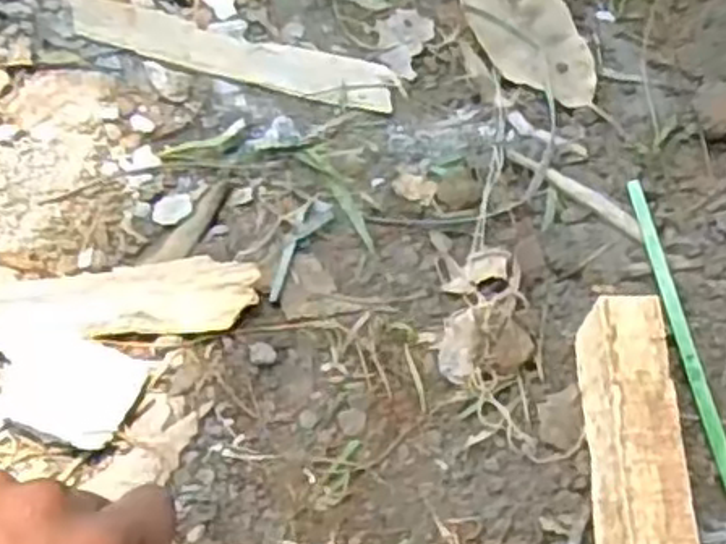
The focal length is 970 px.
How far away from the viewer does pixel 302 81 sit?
0.646 meters

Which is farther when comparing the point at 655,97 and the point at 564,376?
the point at 655,97

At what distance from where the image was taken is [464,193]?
59.6 cm

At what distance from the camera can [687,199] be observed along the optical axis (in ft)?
1.958

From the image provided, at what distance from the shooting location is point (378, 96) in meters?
0.641

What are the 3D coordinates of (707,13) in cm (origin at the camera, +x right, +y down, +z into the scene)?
(24.5, -18.4, 68.6)

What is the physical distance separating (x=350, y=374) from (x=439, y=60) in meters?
0.239

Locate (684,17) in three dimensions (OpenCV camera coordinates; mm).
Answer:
(229, -181, 685)

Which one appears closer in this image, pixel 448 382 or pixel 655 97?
pixel 448 382

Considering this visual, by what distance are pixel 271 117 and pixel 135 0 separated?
135 millimetres

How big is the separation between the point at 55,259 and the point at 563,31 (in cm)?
36.4

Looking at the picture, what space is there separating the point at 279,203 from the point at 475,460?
0.651 ft

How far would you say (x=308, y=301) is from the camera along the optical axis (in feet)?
1.848

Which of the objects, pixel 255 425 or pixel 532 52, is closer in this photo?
pixel 255 425

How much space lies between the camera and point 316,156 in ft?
1.984

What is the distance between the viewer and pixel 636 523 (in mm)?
435

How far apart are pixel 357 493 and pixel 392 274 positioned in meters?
0.136

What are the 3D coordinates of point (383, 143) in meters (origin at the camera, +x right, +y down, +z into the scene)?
(0.013, -0.082, 0.621)

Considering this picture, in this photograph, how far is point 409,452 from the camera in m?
0.511

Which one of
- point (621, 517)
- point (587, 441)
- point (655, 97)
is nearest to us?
point (621, 517)

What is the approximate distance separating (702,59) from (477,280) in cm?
24.1

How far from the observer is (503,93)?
0.638 m

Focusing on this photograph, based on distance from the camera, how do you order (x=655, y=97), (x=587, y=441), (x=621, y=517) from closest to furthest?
(x=621, y=517)
(x=587, y=441)
(x=655, y=97)
